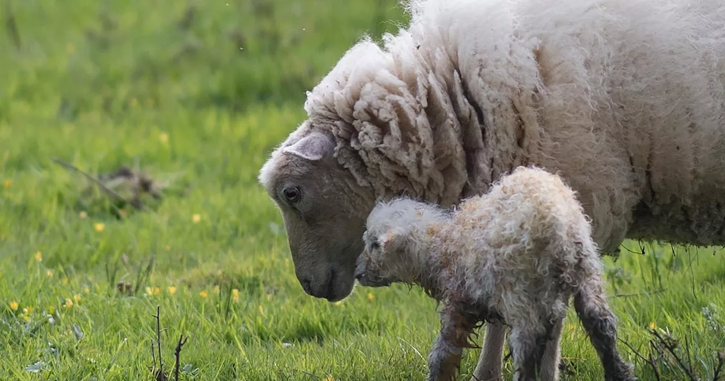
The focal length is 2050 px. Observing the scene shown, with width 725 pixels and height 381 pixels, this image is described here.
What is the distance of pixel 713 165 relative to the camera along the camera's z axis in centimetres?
795

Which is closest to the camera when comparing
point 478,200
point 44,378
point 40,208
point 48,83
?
point 478,200

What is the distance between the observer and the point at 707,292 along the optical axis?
10500 mm

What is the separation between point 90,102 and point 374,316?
10.3 m

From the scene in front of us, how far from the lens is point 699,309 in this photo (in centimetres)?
994

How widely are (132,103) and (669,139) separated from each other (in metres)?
13.1

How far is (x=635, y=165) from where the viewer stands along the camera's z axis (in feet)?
26.4

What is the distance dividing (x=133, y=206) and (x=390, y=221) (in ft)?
27.0

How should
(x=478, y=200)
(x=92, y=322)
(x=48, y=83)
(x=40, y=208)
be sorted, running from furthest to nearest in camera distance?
(x=48, y=83) > (x=40, y=208) > (x=92, y=322) > (x=478, y=200)

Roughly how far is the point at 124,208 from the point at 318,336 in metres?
5.40

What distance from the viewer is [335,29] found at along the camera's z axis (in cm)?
2294

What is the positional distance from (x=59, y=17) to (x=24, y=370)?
667 inches

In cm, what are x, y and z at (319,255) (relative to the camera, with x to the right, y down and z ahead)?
(-19, 28, 887)

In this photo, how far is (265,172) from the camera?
870 cm

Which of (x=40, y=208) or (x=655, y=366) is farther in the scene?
(x=40, y=208)

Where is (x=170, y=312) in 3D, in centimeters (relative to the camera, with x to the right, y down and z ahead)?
(-97, 62, 1036)

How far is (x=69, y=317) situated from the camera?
9953mm

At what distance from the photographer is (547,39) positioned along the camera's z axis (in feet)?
26.6

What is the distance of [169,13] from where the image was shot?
24703mm

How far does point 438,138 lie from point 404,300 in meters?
3.49

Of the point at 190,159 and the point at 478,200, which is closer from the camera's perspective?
the point at 478,200

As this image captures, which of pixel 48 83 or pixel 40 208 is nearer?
pixel 40 208

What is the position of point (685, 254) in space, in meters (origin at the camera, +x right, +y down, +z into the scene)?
(1.98, 0.39, 12.57)
